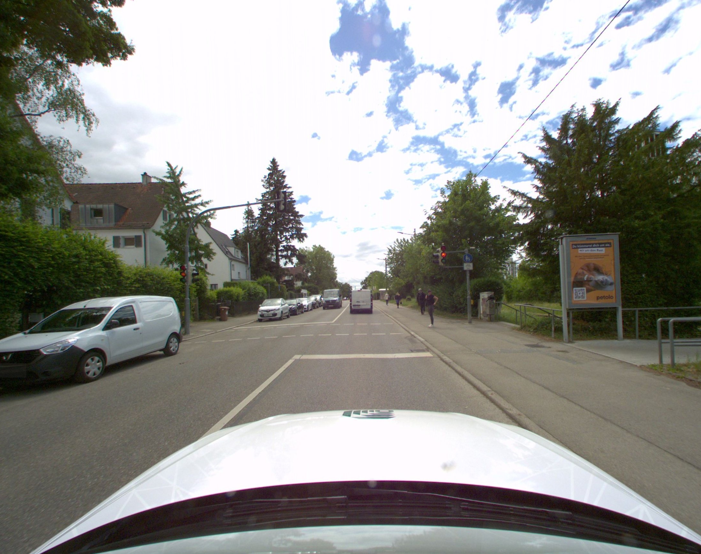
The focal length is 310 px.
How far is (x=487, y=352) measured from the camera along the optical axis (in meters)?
7.34

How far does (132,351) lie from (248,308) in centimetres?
1973

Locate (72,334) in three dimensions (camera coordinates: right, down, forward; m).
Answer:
(-5.57, 1.14, 6.49)

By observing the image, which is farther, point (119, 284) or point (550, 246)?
point (119, 284)

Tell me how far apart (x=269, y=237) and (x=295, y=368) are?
46.9 m

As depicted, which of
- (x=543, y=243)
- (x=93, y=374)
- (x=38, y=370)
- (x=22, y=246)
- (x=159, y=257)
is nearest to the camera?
(x=38, y=370)

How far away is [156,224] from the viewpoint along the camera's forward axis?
25869mm

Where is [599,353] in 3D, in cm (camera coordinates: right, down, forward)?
(559, 169, 667)

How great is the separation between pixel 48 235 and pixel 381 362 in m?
10.6

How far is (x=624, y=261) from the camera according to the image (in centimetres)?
875

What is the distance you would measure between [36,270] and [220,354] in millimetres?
5671

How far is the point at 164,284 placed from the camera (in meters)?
15.3

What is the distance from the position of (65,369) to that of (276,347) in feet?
15.4

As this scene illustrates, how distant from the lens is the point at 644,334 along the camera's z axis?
8307 millimetres

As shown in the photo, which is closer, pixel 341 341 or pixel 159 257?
pixel 341 341

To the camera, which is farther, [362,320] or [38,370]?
[362,320]

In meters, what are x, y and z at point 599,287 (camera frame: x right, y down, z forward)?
(6.83, 0.28, 8.22)

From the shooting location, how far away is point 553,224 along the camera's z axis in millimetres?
9941

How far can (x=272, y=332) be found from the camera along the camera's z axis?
45.8 feet

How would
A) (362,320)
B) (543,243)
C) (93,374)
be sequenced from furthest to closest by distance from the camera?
(362,320), (543,243), (93,374)

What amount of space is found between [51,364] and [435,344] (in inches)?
334

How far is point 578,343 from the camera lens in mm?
7989

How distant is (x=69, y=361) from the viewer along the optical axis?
6.22m
